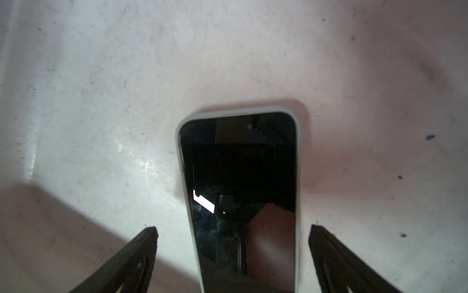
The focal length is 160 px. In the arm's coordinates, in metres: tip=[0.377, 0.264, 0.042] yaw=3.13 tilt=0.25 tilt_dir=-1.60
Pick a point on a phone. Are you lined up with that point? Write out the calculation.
Phone: at (238, 149)
Going straight down, the gripper lands at: (232, 215)
Gap right in the image: about 0.003 m
Gap up in the image: about 0.046 m
Image right, in the arm's axes = (cos(yaw), sin(yaw)) = (cos(3.13), sin(3.13)) = (-1.000, 0.012)
Image up, in the arm's axes = (-sin(yaw), cos(yaw)) = (-0.012, -1.000)
Move = gap right * image right + gap up * image up = 0.003 * (-1.000, 0.012) + 0.046 * (-0.012, -1.000) = (-0.004, -0.046) m
Goal = tip + move = (0.377, 0.264) + (-0.004, -0.046) = (0.373, 0.218) m
Distance to move = sqrt((-0.004)^2 + (-0.046)^2) = 0.046 m
Lined up (within 0.02 m)? 0.046 >= 0.02, so no
